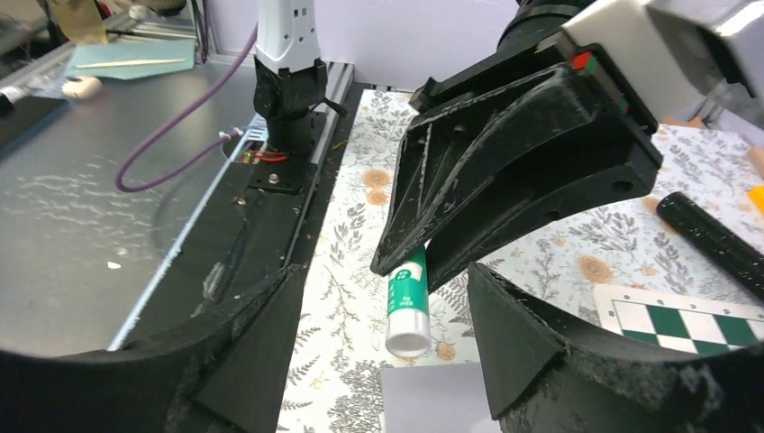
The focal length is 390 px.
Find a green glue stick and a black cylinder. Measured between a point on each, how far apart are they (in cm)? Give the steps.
Green glue stick: at (409, 338), depth ≈ 16.4 cm
Black cylinder: at (704, 232), depth ≈ 48.7 cm
Difference across the image ≈ 39.4 cm
Depth difference = 48.7 - 16.4 = 32.3 cm
Straight-line distance = sqrt(difference across the image^2 + depth difference^2) = sqrt(39.4^2 + 32.3^2) = 50.9 cm
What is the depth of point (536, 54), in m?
0.15
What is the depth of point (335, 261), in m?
0.45
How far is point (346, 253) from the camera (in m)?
0.46
